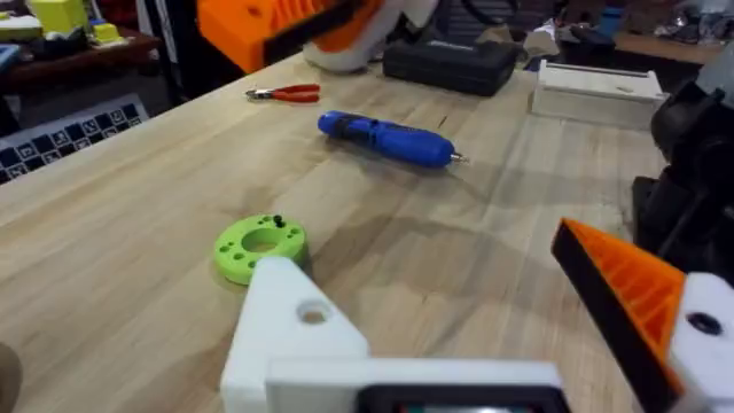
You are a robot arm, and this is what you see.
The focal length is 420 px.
Checking the blue screwdriver at pixel [389, 138] against the white box at pixel [596, 92], the one with less depth is the blue screwdriver.
Checking the holder at pixel [293, 334] against the black case at pixel [447, 62], the one with less depth is the holder.
The real width of the blue screwdriver at pixel [389, 138] is roughly 1.9 inches.
A ruler laid along the blue screwdriver at pixel [389, 138] would read about 8.7 inches.
The distance from the blue screwdriver at pixel [389, 138] to the holder at pixel [293, 334] is 17.9 inches.
